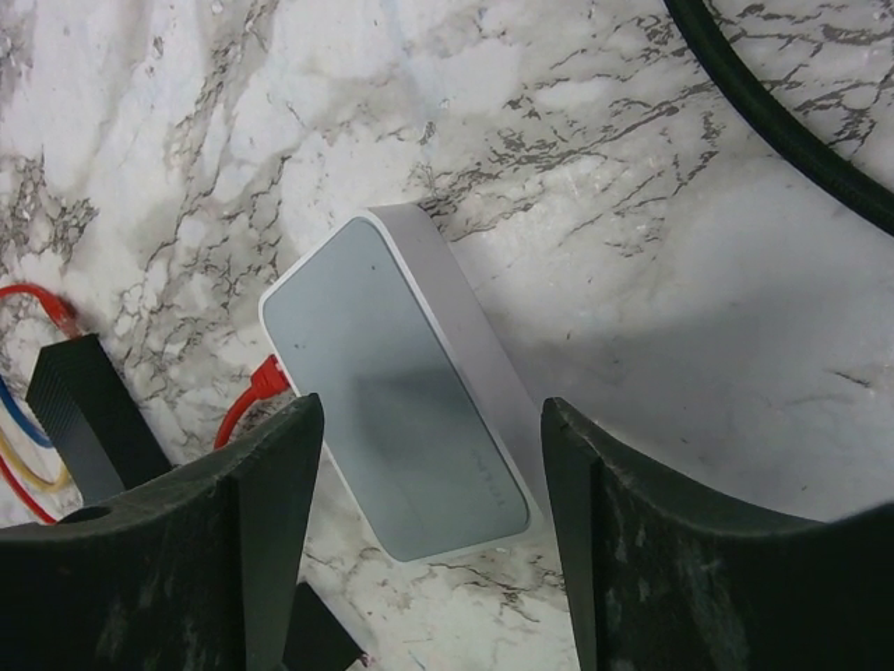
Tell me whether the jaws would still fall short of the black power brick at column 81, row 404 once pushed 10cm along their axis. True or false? false
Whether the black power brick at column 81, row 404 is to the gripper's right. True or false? false
